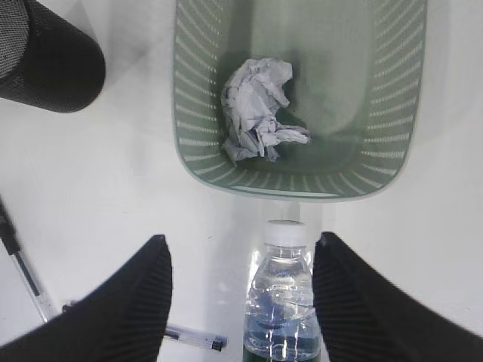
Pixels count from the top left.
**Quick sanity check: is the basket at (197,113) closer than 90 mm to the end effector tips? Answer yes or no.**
No.

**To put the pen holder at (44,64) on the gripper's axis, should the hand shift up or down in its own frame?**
Up.

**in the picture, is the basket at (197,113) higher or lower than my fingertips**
Higher.

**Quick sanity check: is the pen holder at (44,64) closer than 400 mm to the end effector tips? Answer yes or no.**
Yes.

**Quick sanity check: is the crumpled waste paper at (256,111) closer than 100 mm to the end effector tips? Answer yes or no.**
No.

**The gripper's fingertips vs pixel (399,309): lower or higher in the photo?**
Higher.

